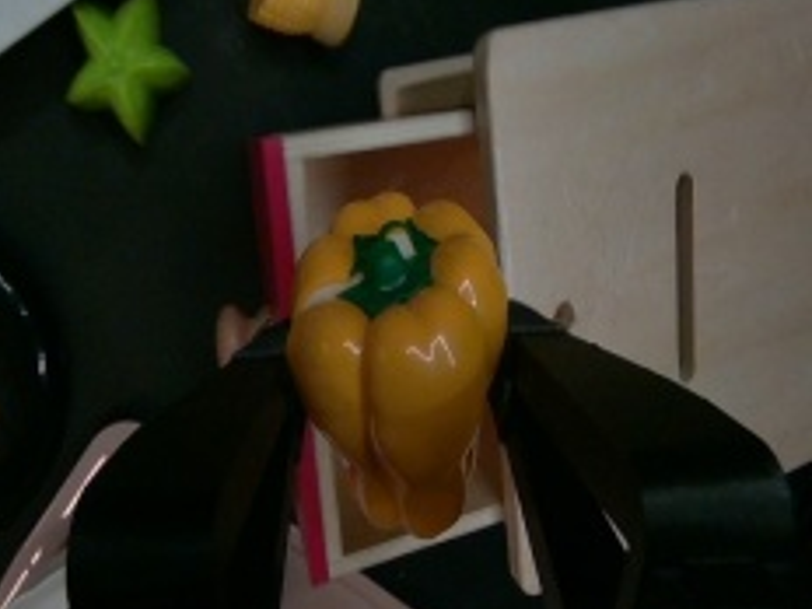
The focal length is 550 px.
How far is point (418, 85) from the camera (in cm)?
26.8
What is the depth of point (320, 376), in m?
0.10
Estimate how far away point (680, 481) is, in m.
0.07
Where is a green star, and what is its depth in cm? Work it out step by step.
Position in the image: (127, 71)
Edges: (88, 62), (185, 69)
Span in the image = √((185 - 88)² + (69 - 62)²) = 97 px
Actual span ≈ 3.7 cm
Depth = focal length × actual span / span in the image = 550 × 3.7 / 97 = 21.0 cm
